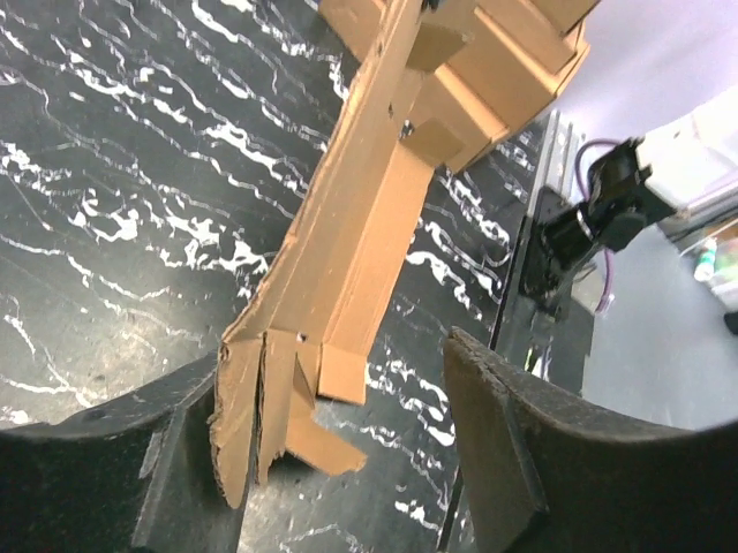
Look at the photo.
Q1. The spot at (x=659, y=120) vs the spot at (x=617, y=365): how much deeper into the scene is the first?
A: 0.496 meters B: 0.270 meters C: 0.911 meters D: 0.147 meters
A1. D: 0.147 meters

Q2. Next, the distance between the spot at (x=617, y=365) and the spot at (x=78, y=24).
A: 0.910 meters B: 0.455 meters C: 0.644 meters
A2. C: 0.644 meters

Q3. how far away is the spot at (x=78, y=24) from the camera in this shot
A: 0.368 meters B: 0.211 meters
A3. A: 0.368 meters

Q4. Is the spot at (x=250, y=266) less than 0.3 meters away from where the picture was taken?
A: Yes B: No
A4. B: No

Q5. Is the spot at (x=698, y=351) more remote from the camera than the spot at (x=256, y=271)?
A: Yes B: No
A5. A: Yes

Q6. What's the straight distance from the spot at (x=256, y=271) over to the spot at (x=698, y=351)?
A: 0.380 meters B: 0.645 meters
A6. B: 0.645 meters

